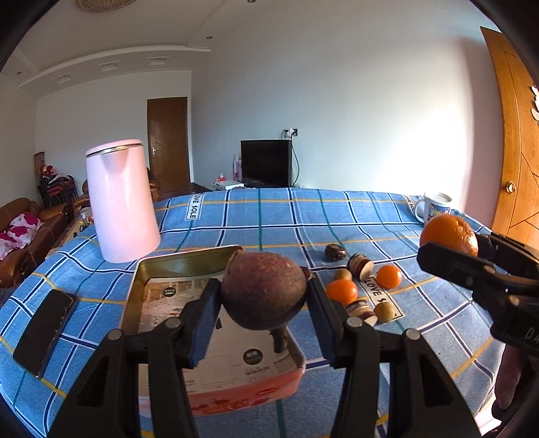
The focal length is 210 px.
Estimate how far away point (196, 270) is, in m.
0.28
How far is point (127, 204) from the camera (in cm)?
29.7
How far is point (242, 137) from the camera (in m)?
2.43
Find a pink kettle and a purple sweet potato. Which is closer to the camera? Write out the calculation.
Pink kettle: at (118, 186), depth ≈ 27.6 cm
Purple sweet potato: at (262, 289), depth ≈ 9.5 cm
Compare the depths: 9.5 < 27.6
Closer to the camera: purple sweet potato
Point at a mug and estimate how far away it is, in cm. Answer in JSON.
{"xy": [437, 202], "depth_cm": 39.2}
